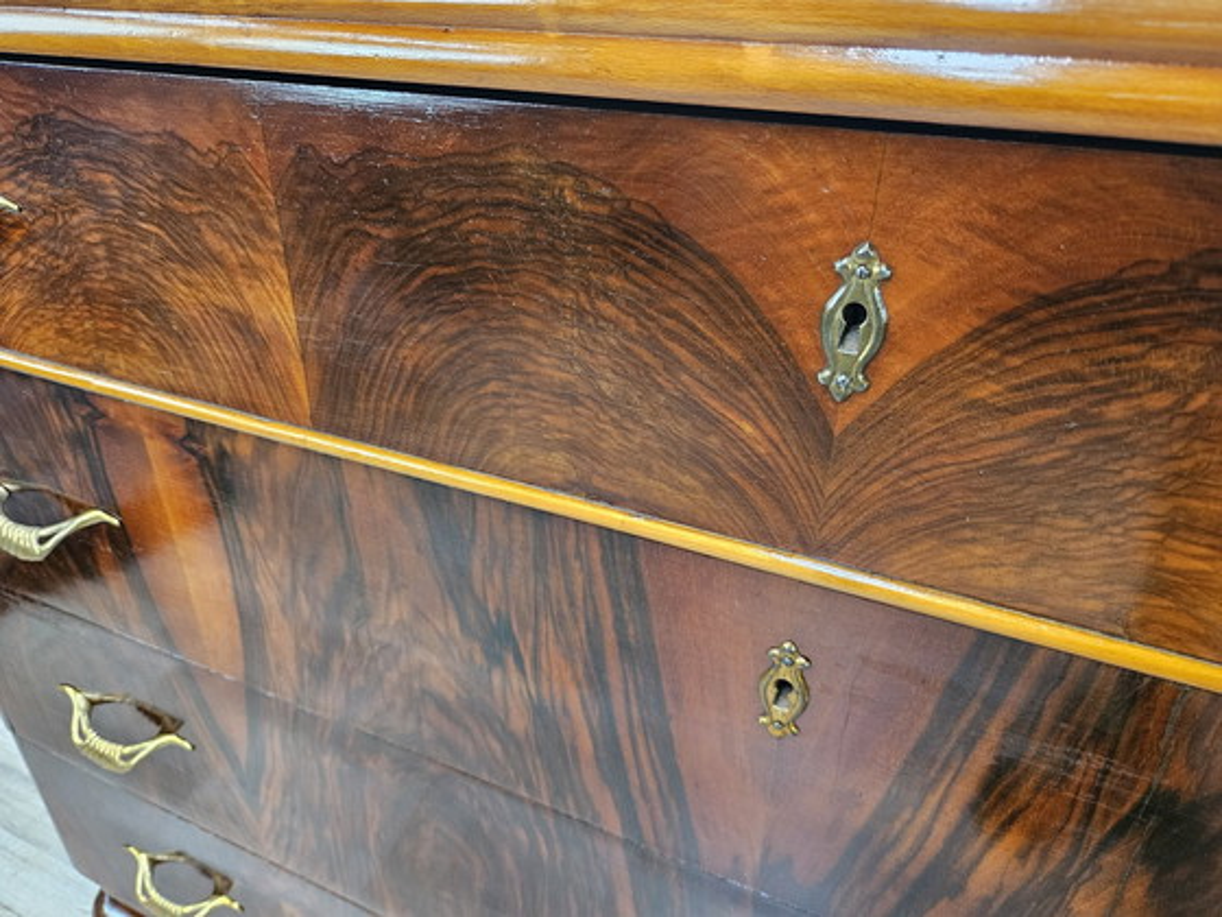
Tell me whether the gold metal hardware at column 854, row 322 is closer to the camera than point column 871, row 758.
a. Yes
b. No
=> a
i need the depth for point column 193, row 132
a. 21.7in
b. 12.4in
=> a
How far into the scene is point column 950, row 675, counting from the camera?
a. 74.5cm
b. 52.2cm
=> b
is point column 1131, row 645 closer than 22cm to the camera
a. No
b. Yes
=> a
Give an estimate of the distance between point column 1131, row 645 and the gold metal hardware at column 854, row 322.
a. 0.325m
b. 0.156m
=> b
